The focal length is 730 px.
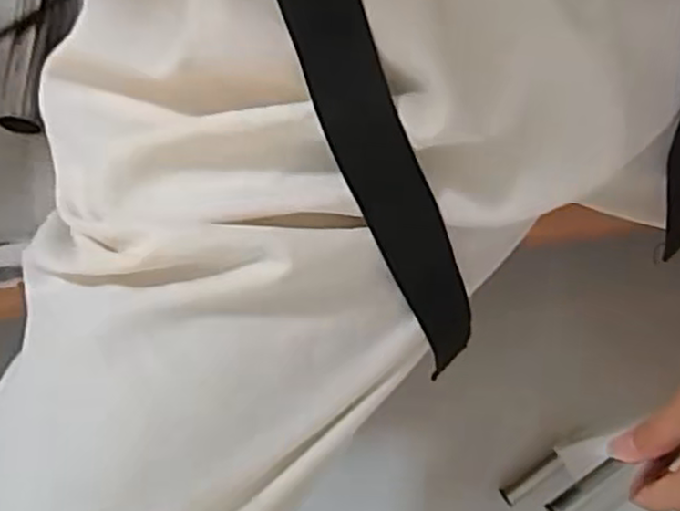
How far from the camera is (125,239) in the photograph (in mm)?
329

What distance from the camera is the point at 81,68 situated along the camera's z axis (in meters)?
0.351

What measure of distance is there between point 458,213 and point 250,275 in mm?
97

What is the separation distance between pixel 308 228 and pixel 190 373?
8.1cm

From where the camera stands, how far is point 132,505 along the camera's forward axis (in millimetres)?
325

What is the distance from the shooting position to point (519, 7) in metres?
0.264

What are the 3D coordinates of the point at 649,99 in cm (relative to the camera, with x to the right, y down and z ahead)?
(12.8, -6.4, 28.7)

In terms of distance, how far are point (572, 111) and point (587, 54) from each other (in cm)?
2.5

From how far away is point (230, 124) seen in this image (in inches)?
12.33

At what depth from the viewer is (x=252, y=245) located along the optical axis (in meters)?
0.315

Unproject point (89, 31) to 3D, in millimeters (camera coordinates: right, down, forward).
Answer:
(-101, -93, 344)

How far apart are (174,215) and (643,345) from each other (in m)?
0.551

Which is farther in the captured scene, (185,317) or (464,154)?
(185,317)

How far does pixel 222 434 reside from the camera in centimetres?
33.5

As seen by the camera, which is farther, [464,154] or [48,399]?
[48,399]

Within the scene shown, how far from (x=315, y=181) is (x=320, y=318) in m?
0.068

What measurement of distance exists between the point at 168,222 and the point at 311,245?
58 millimetres

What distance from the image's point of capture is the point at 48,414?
0.344 metres

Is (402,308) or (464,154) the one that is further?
(402,308)

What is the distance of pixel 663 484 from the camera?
1.026 feet

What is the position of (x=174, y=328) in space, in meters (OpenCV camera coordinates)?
(-0.068, 0.033, 0.332)
